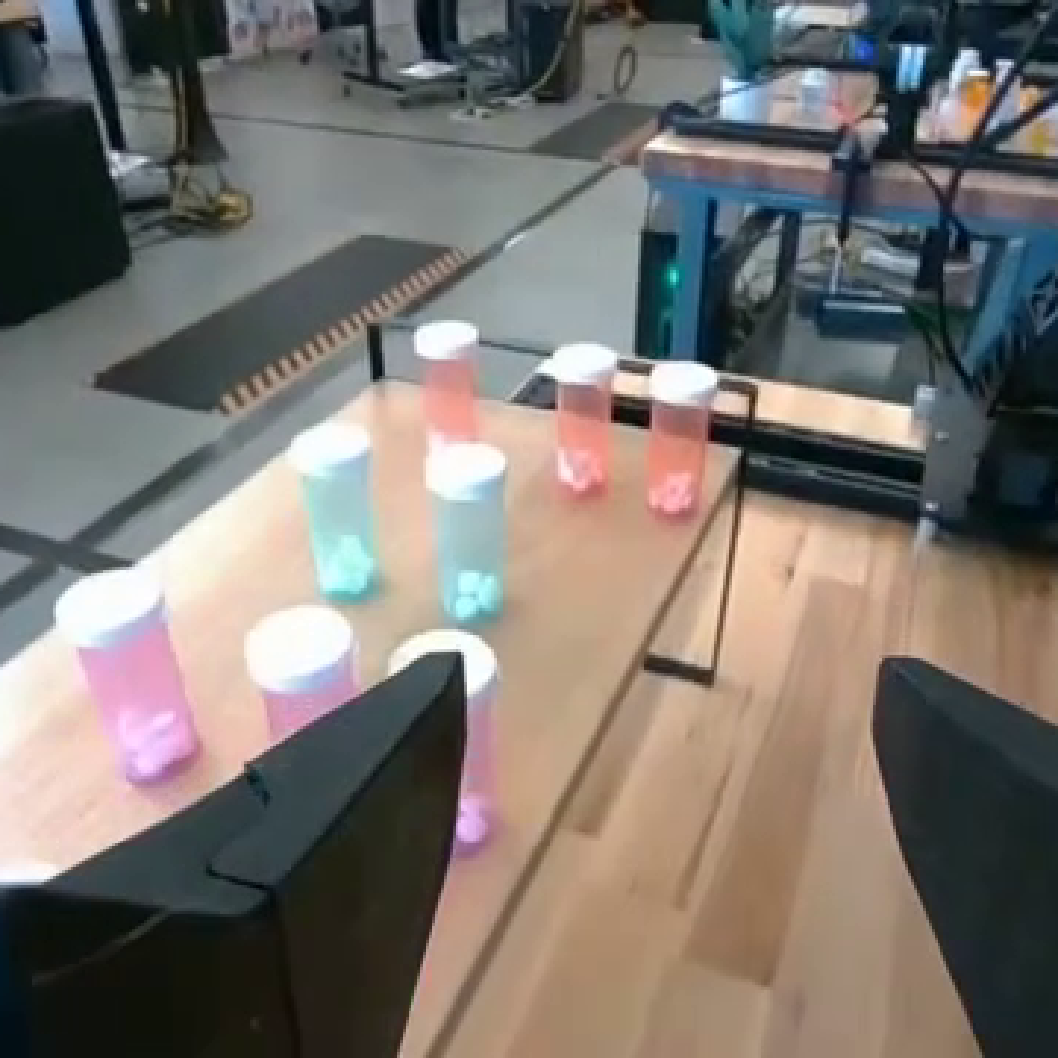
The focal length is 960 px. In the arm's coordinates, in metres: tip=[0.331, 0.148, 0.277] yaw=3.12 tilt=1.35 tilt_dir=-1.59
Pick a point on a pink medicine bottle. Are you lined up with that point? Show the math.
Pink medicine bottle: pixel (686, 383)
Going straight down, the gripper lands: below the picture
Offset right in the picture ~ 0.022 m
Offset up in the picture ~ 0.270 m
Picture right, in the arm's axes = (cos(yaw), sin(yaw)) = (cos(3.12), sin(3.12)) = (-1.000, 0.022)
Picture up, in the arm's axes = (-sin(yaw), cos(yaw)) = (-0.022, -1.000)
Move = offset right * picture right + offset up * picture up = 0.022 * (-1.000, 0.022) + 0.270 * (-0.022, -1.000) = (-0.028, -0.270) m
Target = tip + move = (0.331, 0.148) + (-0.028, -0.270) = (0.303, -0.122) m
Distance to move = sqrt((-0.028)**2 + (-0.270)**2) = 0.271 m
Lined up (within 0.02 m)? 0.271 >= 0.02, so no
